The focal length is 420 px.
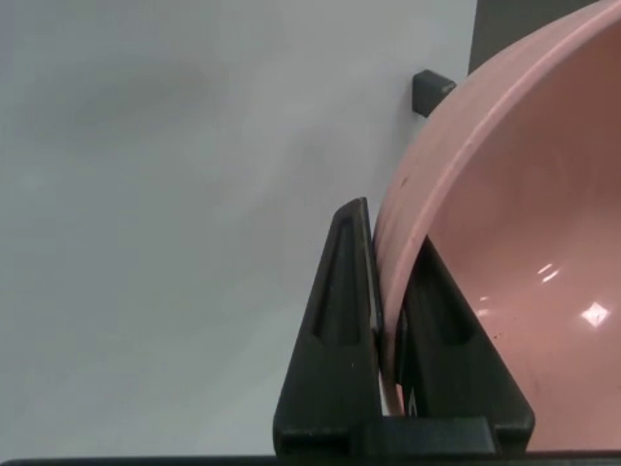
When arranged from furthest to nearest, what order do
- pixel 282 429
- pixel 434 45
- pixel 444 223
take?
pixel 434 45
pixel 444 223
pixel 282 429

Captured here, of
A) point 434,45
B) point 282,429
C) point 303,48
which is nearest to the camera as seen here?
point 282,429

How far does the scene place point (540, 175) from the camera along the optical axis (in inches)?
5.24

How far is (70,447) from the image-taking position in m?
0.206

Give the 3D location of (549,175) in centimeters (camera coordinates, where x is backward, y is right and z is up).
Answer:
(-13.3, 7.8, 1.9)

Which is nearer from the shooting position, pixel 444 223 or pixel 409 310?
pixel 409 310

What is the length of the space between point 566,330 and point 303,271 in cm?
13.5

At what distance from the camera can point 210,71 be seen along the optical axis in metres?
0.144

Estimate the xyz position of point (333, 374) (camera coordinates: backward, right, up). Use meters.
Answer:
(-0.069, 0.004, -0.023)

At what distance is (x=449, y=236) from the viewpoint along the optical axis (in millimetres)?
133

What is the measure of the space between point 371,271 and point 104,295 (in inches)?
4.87

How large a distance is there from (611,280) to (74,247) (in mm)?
189

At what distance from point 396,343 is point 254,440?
286 millimetres

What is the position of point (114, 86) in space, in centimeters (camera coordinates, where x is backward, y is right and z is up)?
(-12.9, -5.7, 4.3)

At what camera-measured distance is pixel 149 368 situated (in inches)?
8.19

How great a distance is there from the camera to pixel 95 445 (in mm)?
216

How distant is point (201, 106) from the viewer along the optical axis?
0.149 meters

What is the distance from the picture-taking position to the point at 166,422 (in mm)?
242

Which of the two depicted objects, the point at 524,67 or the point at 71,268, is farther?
the point at 71,268

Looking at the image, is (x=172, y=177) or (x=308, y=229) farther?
(x=308, y=229)

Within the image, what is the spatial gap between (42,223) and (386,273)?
0.115 metres

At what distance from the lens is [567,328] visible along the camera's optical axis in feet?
0.477

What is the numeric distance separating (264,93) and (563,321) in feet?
0.453
